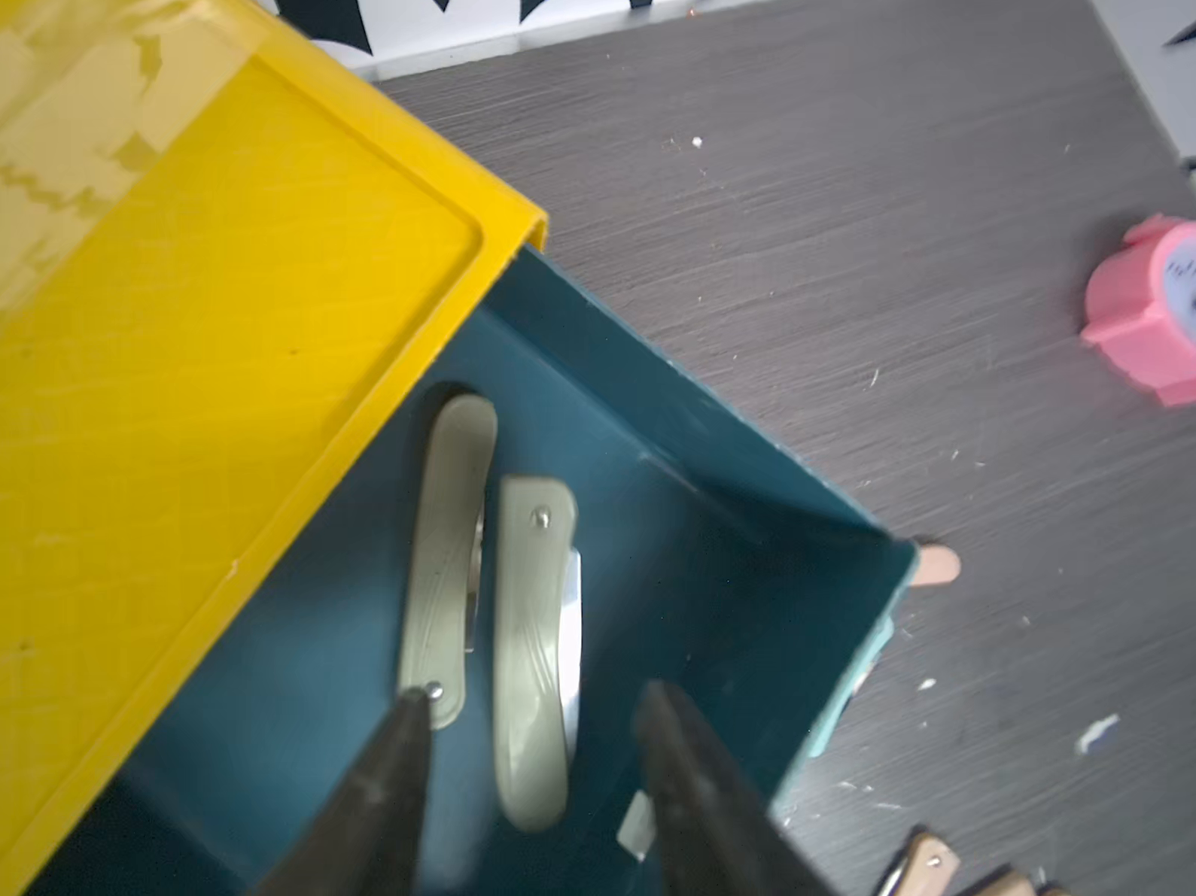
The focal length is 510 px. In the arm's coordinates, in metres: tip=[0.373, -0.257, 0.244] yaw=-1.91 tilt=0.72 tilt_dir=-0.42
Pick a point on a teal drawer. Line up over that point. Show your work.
Teal drawer: pixel (733, 544)
Going straight down, the gripper lands at: (514, 660)
Error right in the image: about 0.078 m
Error up in the image: about 0.034 m
Image right, in the arm's axes = (cos(yaw), sin(yaw)) = (cos(-1.91), sin(-1.91)) = (-0.333, -0.943)
Image up, in the arm's axes = (-sin(yaw), cos(yaw)) = (0.943, -0.333)
Move = error right * image right + error up * image up = 0.078 * (-0.333, -0.943) + 0.034 * (0.943, -0.333) = (0.006, -0.085) m
Target = tip + move = (0.373, -0.257) + (0.006, -0.085) = (0.379, -0.342) m
Length of the move = sqrt(0.006^2 + (-0.085)^2) = 0.085 m
Lined up to begin with (within 0.02 m)? 0.085 >= 0.02, so no
